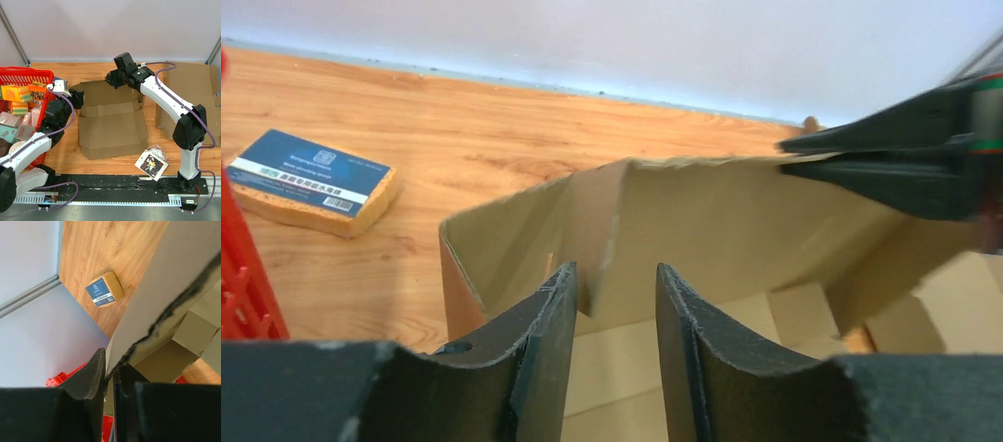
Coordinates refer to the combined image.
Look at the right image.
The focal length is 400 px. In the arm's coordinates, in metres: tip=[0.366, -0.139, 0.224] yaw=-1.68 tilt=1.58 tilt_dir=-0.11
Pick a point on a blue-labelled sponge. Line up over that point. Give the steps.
Blue-labelled sponge: pixel (313, 180)
Where the gripper would land: (535, 413)
Offset right in the image ≈ -0.210 m
Offset up in the image ≈ 0.151 m
Image right, in the arm's axes = (cos(yaw), sin(yaw)) = (cos(-1.68), sin(-1.68)) = (-0.109, -0.994)
Image up, in the arm's axes = (-sin(yaw), cos(yaw)) = (0.994, -0.109)
Move = offset right × image right + offset up × image up = -0.210 × (-0.109, -0.994) + 0.151 × (0.994, -0.109) = (0.173, 0.192) m
Target = tip + move = (0.366, -0.139) + (0.173, 0.192) = (0.539, 0.053) m
Length of the move = √(0.173² + 0.192²) = 0.258 m
Lined up to begin with (within 0.02 m)? 0.258 ≥ 0.02, so no
